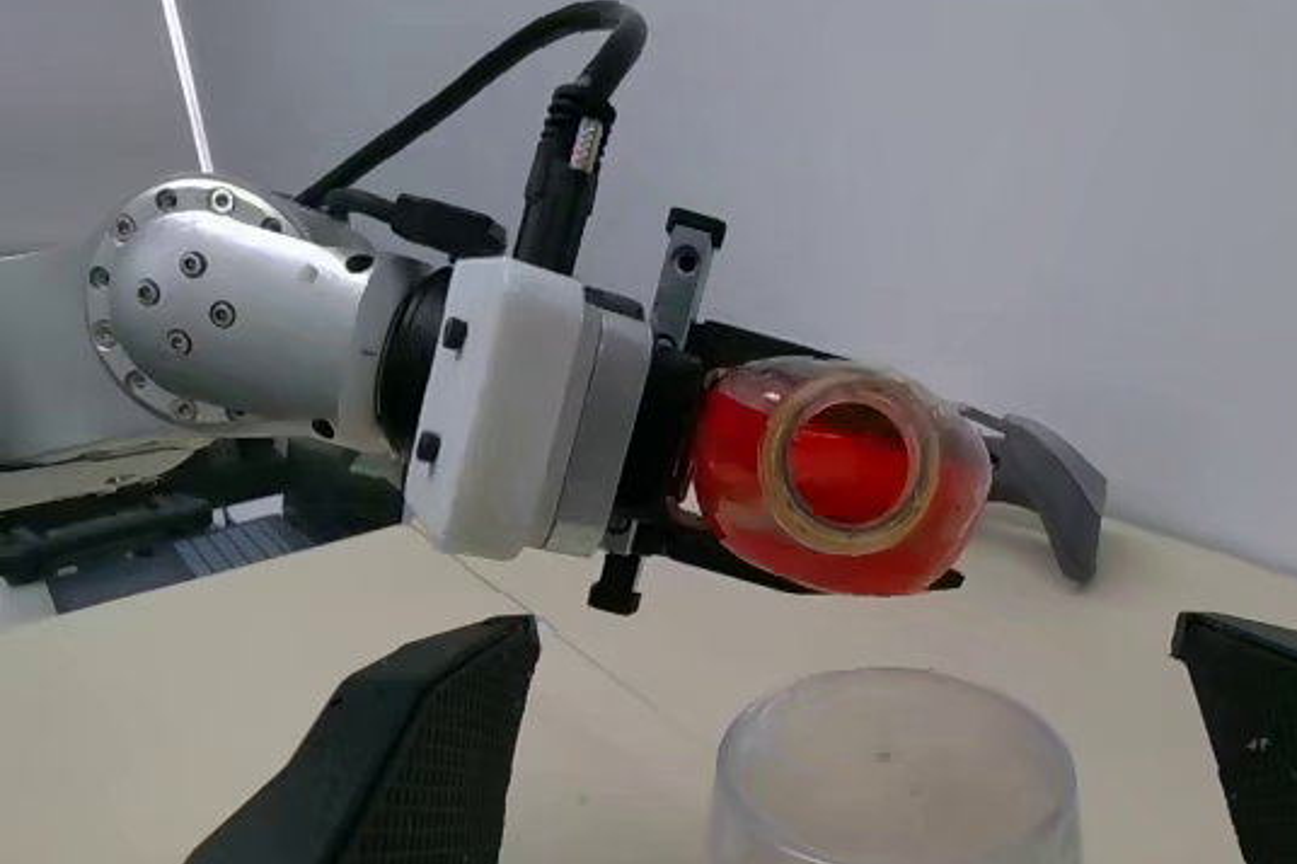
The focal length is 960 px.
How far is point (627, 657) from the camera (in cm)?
50.7
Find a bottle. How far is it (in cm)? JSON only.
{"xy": [884, 499], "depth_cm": 16.3}
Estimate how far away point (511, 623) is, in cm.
9.9
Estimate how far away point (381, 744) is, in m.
0.068
